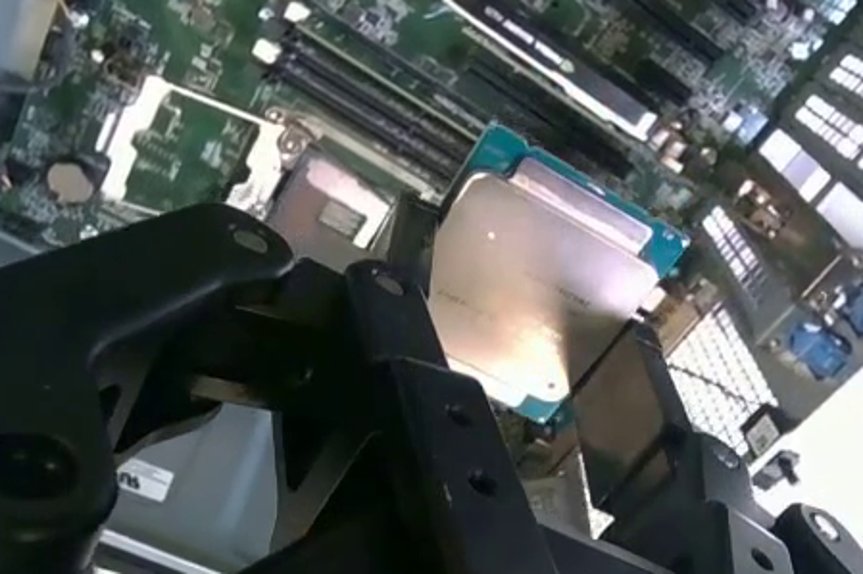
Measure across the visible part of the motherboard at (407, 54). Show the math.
True size ≈ 33.4 cm
Edges: (47, 54), (813, 54)
Size in the image = 813 - 47 = 766 px
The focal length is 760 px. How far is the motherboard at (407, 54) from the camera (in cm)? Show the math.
Distance from the camera = focal length × true size / size in the image = 760 × 33.4 / 766 = 33.1 cm
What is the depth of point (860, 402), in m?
0.246
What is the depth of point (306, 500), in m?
0.099
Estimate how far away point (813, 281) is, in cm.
27.1
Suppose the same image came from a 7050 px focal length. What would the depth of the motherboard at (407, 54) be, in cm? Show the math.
Distance from the camera = focal length × true size / size in the image = 7050 × 33.4 / 766 = 307.4 cm
